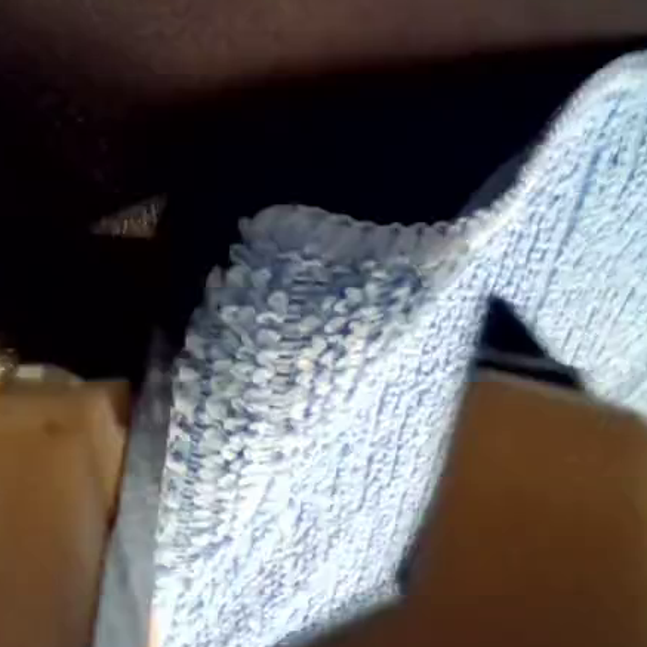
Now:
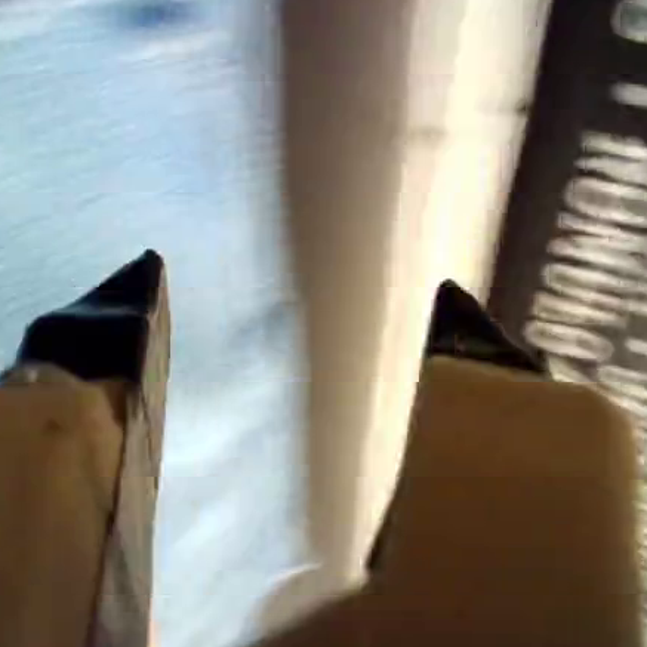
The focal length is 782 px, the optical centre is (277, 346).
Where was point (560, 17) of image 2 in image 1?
out of view
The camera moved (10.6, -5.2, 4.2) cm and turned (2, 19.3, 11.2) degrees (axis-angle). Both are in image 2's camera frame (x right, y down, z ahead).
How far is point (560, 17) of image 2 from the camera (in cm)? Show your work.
Same point in image 1: out of view, so can't triangulate
Depth ≈ 30.5 cm
